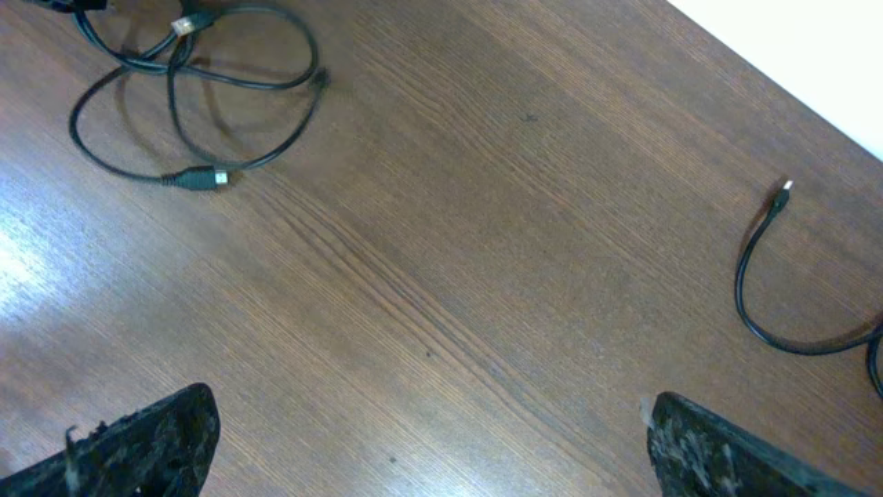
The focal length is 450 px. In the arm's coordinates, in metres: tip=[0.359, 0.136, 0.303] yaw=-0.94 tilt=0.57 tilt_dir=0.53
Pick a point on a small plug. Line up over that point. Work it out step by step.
Small plug: at (200, 178)
Where the gripper would land: (414, 334)
Error right in the image ≈ -0.198 m
Error up in the image ≈ 0.137 m
Image right, in the arm's axes = (cos(yaw), sin(yaw)) = (cos(-0.94), sin(-0.94)) = (0.590, -0.808)
Image up, in the arm's axes = (-sin(yaw), cos(yaw)) = (0.808, 0.590)
Move = error right × image right + error up × image up = -0.198 × (0.590, -0.808) + 0.137 × (0.808, 0.590) = (-0.006, 0.241) m
New position = tip + move = (0.359, 0.136) + (-0.006, 0.241) = (0.353, 0.377) m
Length of the move = √((-0.006)² + 0.241²) = 0.241 m
Lined up to begin with (within 0.02 m)? 0.241 ≥ 0.02, so no
